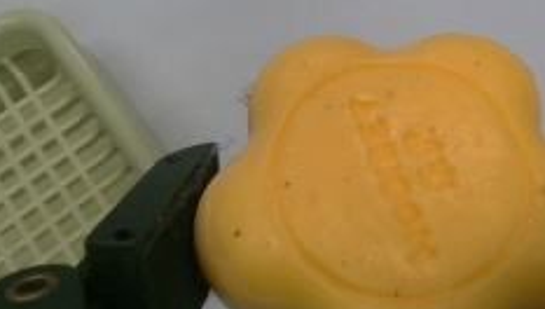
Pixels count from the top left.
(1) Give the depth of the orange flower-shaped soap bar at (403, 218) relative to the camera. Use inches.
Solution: 2.5
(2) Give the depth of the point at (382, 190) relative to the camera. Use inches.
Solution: 2.6
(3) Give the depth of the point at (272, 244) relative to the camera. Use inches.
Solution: 2.6
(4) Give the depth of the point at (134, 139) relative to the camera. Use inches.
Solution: 6.7
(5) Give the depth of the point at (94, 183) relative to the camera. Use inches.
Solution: 7.2
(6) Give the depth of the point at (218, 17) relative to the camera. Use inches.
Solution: 8.7
